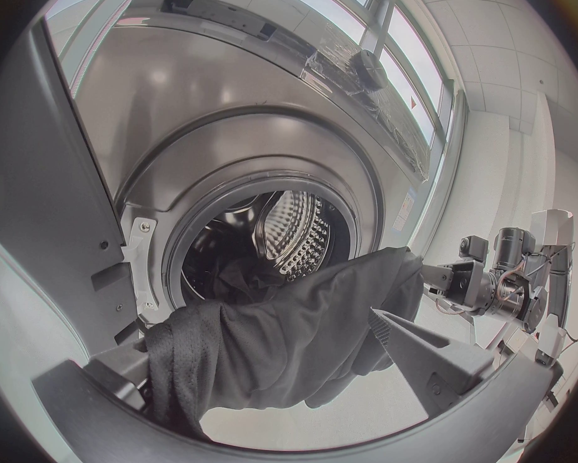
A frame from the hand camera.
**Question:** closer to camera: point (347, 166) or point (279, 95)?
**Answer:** Point (279, 95).

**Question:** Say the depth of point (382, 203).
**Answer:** 10.7 inches.

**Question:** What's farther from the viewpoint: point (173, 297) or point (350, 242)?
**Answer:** Point (350, 242).

